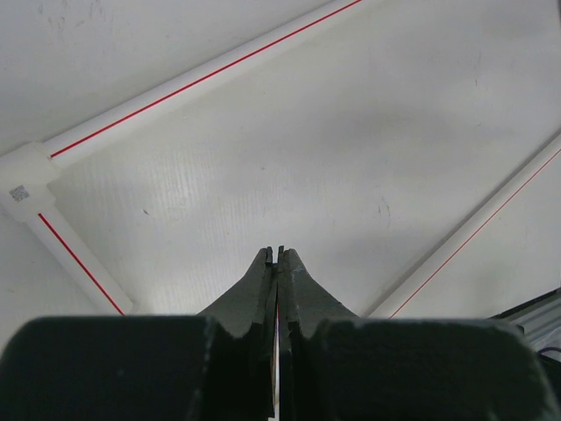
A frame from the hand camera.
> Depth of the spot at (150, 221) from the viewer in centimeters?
The camera is 34.0 cm from the spot at (150, 221).
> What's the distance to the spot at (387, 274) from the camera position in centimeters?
The depth is 49.0 cm.
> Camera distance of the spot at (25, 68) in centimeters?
28.4 cm, roughly.
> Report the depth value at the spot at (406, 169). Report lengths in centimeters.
Approximately 48.7 cm.
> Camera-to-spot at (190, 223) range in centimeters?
35.8 cm, roughly.
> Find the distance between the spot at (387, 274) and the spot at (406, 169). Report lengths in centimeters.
Around 15.2 cm.
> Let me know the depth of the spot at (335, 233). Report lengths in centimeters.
Its depth is about 44.2 cm.
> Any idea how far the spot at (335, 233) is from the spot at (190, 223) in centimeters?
The distance is about 18.4 cm.
